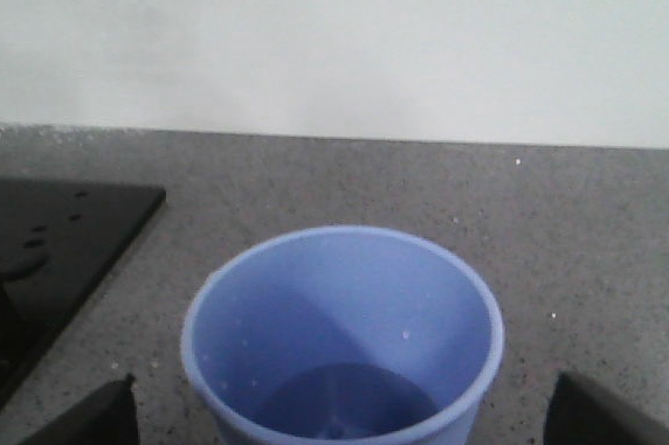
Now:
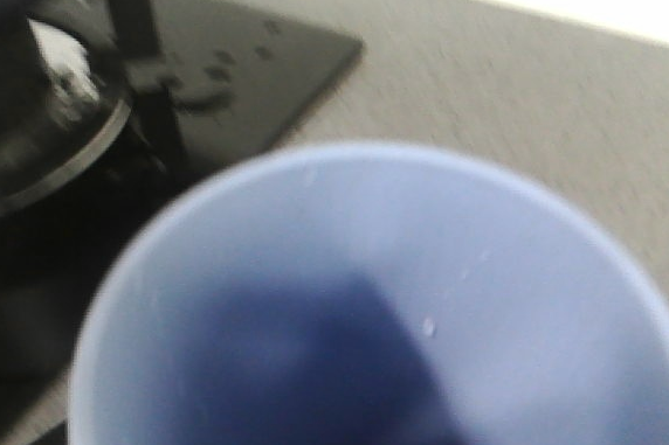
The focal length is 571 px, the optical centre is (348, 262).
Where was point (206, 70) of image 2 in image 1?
[24, 244]
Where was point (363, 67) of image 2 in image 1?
[166, 209]
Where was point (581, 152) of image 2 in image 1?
hidden
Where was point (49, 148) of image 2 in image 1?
out of view
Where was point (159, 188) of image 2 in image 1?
out of view
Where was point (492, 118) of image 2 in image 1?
[276, 225]
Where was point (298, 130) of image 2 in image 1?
[114, 273]
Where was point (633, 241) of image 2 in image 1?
hidden
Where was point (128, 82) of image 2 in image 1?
out of view
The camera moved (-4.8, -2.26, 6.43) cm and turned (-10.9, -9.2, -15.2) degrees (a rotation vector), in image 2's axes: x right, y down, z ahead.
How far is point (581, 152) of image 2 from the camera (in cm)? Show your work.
Match in image 1: hidden, so can't triangulate
Depth ~ 29.6 cm
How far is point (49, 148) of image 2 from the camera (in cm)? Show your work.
Match in image 1: out of view, so can't triangulate
Depth ~ 25.5 cm
